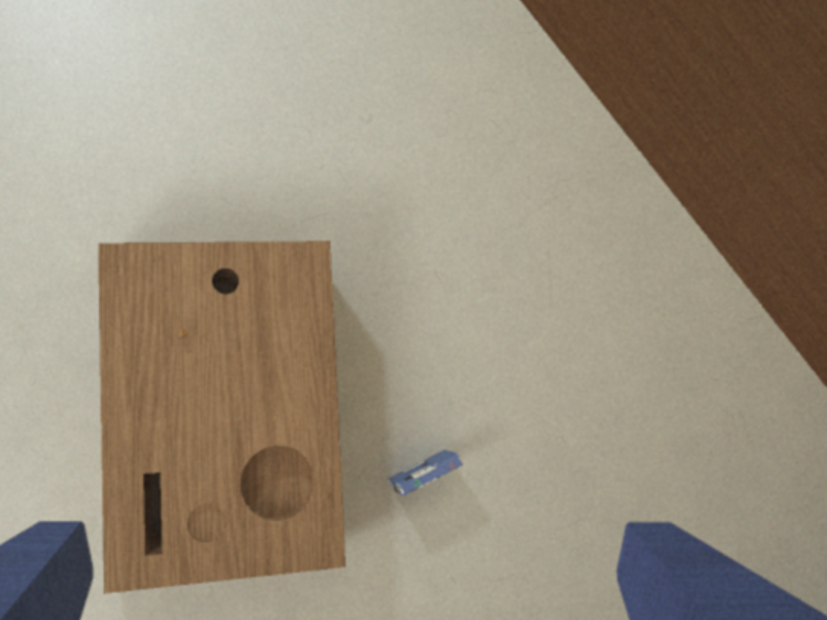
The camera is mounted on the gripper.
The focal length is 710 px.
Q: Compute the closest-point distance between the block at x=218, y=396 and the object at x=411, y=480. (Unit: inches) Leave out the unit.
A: 2
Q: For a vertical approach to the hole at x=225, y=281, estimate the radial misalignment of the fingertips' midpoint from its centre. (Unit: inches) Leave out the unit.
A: 4
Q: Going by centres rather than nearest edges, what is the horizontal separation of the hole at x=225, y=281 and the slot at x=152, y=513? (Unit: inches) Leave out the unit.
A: 6
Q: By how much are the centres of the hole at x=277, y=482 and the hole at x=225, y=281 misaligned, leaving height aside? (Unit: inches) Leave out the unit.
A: 5
